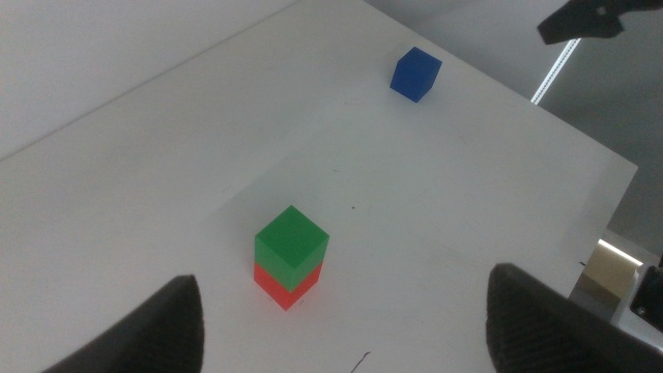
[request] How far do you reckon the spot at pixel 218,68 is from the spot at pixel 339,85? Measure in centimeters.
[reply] 19.8
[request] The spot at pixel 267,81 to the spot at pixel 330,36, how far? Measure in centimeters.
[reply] 17.5
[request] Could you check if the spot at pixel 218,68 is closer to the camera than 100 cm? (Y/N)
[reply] Y
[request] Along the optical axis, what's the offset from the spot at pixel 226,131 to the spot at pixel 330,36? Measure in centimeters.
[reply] 17.6
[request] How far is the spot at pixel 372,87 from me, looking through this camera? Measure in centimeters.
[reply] 77.7
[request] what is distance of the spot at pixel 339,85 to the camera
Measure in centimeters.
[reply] 77.3
